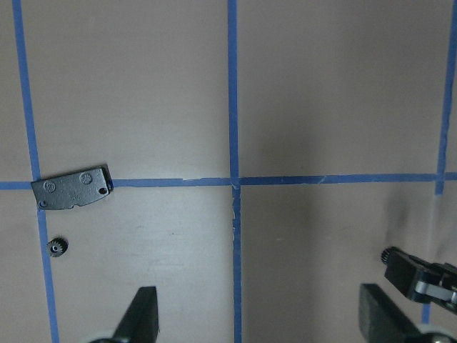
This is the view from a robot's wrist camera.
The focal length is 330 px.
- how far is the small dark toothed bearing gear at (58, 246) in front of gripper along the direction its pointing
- Approx. 0.236 meters.
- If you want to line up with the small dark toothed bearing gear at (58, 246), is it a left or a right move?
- Left!
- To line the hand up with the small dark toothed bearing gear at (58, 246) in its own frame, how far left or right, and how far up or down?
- 0.224 meters left, 0.059 meters down.
